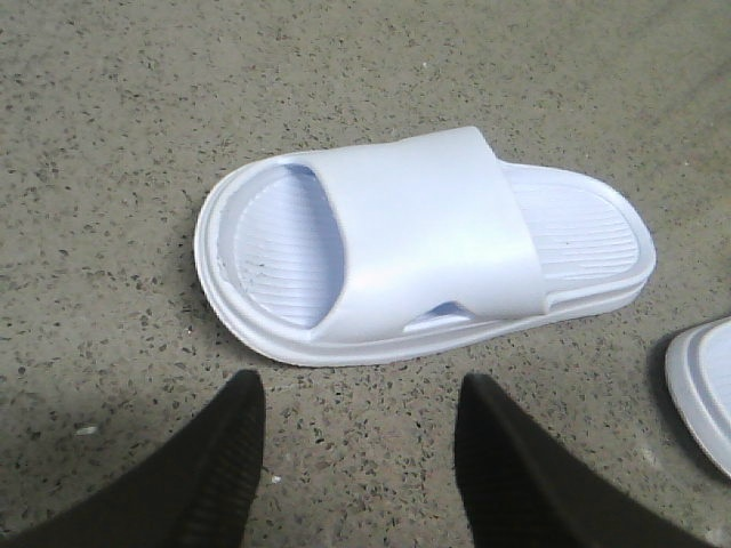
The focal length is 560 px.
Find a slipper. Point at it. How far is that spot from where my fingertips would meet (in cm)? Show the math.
Where the fingertips would meet: at (364, 411), depth ≈ 11.6 cm
Slipper: at (417, 246), depth ≈ 20.9 cm
Ahead = object depth − fingertip depth = 20.9 − 11.6 = 9.3 cm
Right of the fingertips ≈ 1.9 cm
Down from the fingertips ≈ -3.5 cm
Total distance = √(ahead² + right² + down²) = √(9.3² + 1.9² + (-3.5)²) = 10.1 cm
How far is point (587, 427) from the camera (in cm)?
26.2
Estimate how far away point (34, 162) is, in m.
0.219
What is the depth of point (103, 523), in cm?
6.2
